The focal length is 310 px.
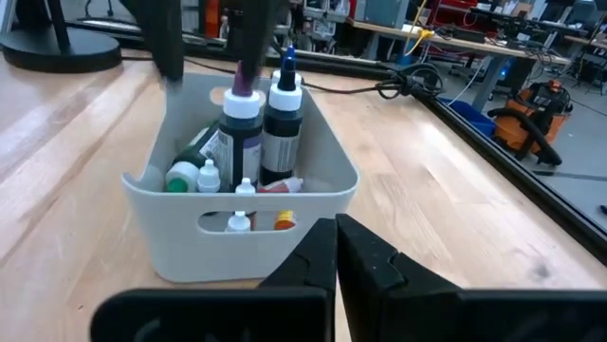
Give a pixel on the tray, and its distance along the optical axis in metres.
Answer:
(190, 248), 0.185 metres

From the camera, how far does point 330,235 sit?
0.086 meters

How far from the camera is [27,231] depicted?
0.219 meters

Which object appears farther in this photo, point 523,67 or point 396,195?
point 523,67

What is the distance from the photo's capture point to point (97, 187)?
26.6 cm

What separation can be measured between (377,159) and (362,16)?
6.348ft

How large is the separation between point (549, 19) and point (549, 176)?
224.3 cm

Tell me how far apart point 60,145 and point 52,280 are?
170 mm

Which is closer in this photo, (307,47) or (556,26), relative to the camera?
(307,47)

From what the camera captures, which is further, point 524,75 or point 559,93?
point 524,75

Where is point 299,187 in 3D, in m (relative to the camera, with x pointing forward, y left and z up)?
(0.288, 0.006, -0.014)

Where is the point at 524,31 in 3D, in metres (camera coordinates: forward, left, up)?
(3.086, -2.211, 1.419)

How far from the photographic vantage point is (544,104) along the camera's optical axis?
7.385 ft

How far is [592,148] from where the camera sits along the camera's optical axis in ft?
9.740

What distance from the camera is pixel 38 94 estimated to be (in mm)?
383

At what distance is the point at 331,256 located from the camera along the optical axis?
0.239ft

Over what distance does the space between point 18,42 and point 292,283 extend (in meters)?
0.612

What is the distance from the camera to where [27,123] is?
32.6 cm
